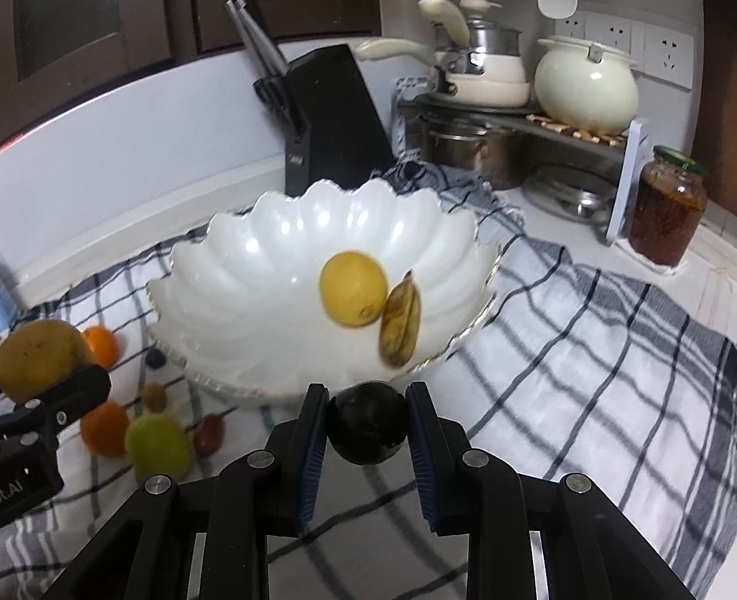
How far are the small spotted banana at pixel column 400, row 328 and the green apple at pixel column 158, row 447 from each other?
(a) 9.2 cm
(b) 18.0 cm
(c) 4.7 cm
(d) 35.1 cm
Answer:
b
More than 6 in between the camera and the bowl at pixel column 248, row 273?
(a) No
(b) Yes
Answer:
b
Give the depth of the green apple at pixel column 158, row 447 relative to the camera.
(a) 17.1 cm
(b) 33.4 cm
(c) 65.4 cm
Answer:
a
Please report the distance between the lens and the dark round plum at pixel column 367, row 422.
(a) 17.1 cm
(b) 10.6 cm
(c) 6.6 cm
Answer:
b
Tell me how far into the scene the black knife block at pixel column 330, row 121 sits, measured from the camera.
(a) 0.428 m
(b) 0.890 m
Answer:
a
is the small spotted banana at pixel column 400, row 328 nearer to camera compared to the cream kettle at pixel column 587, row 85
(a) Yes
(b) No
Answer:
a
